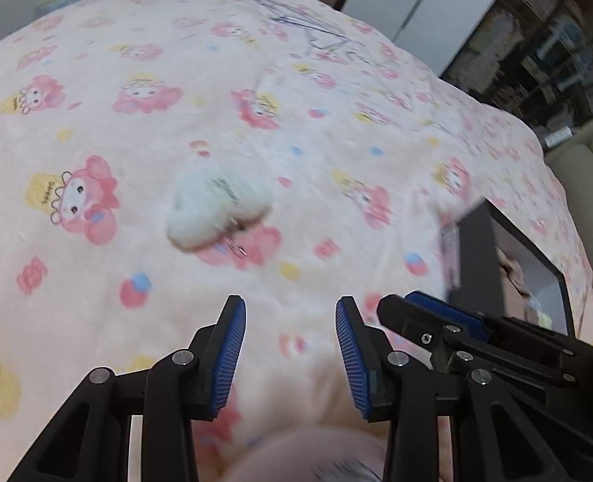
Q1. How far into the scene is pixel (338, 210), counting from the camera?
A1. 34 cm

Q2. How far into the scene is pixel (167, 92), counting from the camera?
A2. 30 cm

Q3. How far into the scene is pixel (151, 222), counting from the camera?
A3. 23 cm

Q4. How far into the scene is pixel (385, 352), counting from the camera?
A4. 8 cm

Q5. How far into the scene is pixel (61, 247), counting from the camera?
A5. 18 cm

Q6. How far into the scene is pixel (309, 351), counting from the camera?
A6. 24 cm

